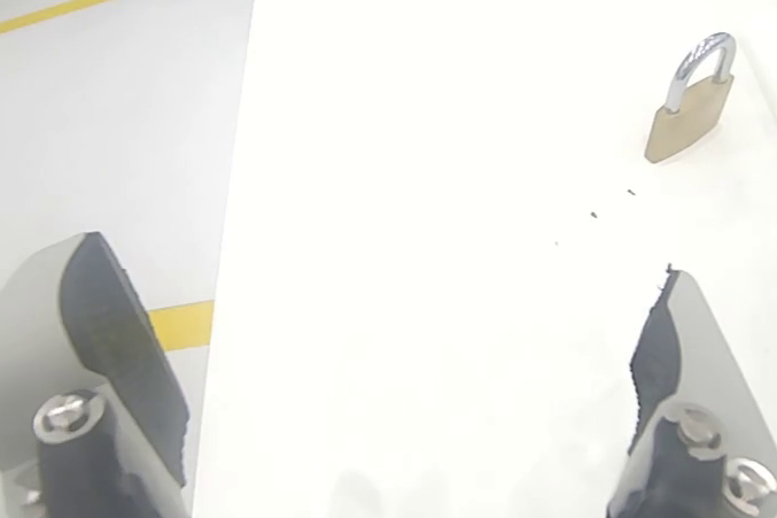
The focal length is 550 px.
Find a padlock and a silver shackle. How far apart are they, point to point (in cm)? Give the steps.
Padlock: pixel (689, 113), depth: about 26.6 cm
Silver shackle: pixel (720, 41), depth: about 24.8 cm
Offset in the image plane: about 2.9 cm
Depth offset = 26.6 - 24.8 = 1.8 cm
Total distance = sqrt(offset in the image plane^2 + depth offset^2) = sqrt(2.9^2 + 1.8^2) = 3.4 cm
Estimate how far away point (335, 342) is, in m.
0.27
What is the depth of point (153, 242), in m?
1.37
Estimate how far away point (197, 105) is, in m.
1.65
